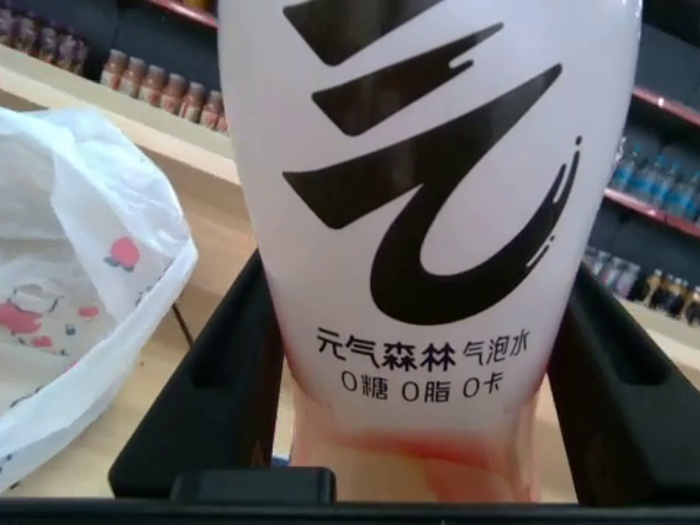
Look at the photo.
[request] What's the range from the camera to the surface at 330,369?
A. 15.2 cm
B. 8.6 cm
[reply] B
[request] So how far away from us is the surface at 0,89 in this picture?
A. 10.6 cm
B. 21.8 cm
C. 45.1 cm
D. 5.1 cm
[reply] C
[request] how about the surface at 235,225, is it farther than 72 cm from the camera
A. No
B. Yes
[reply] A
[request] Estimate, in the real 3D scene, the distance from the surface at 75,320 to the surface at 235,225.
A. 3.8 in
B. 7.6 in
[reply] B
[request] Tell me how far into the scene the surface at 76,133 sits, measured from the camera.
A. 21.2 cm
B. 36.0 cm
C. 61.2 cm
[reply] B
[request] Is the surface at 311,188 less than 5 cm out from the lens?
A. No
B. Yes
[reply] A
